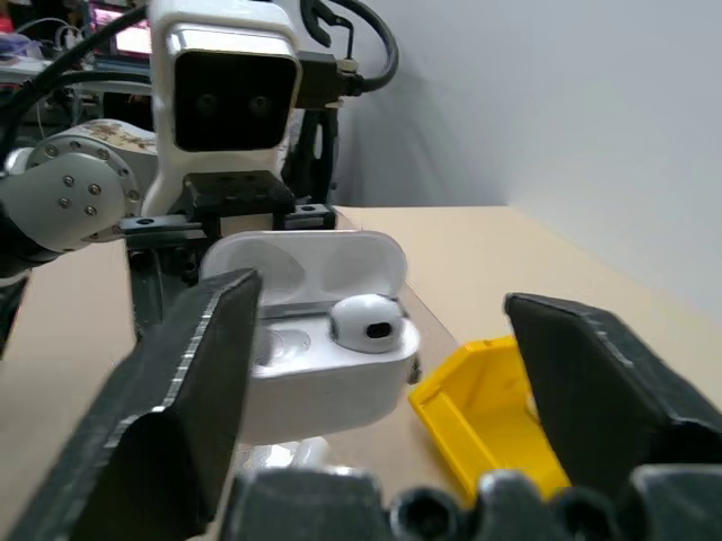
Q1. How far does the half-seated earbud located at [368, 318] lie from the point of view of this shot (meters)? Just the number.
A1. 0.112

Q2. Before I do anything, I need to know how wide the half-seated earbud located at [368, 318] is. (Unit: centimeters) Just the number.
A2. 1.8

